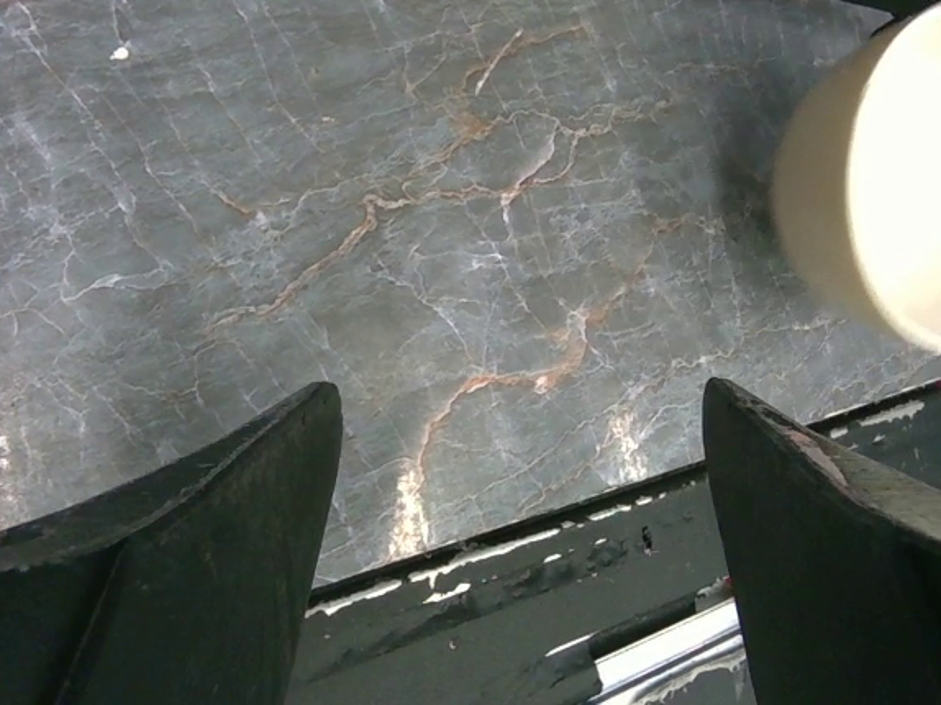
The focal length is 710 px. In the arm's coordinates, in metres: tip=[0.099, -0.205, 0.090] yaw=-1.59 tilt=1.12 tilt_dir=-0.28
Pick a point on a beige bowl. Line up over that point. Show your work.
Beige bowl: pixel (923, 200)
Going straight down, the gripper lands at: (394, 413)
Offset right in the picture ≈ 0.193 m
Offset up in the picture ≈ 0.083 m
Picture right, in the arm's axes = (cos(yaw), sin(yaw)) = (cos(-1.59), sin(-1.59)) = (-0.019, -1.000)
Picture up, in the arm's axes = (-sin(yaw), cos(yaw)) = (1.000, -0.019)
Move = offset right × picture right + offset up × picture up = 0.193 × (-0.019, -1.000) + 0.083 × (1.000, -0.019) = (0.079, -0.195) m
Goal = tip + move = (0.099, -0.205) + (0.079, -0.195) = (0.178, -0.400) m
Distance to move = √(0.079² + (-0.195)²) = 0.210 m
Already lined up (within 0.02 m)? 0.210 ≥ 0.02, so no
